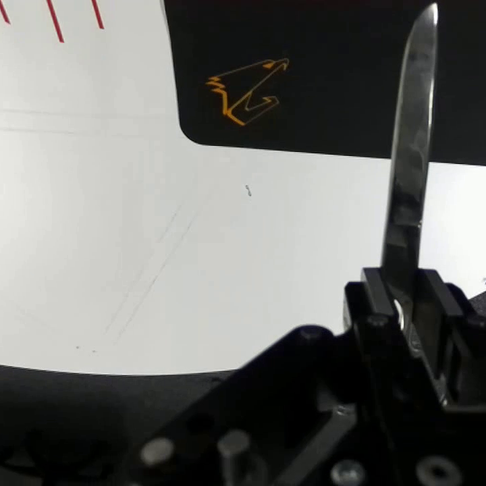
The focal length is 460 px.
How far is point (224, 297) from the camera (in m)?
0.529
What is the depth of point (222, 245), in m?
0.468
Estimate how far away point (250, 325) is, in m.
0.566
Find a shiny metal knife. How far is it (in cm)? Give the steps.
Position in the image: (411, 144)
Edges: (391, 160), (427, 164)
Span in the image = sqrt((427 - 391)**2 + (164 - 160)**2) = 36 px
Physical span ~ 1.2 cm
Distance = focal length * physical span / span in the image = 460 * 1.2 / 36 = 15.3 cm
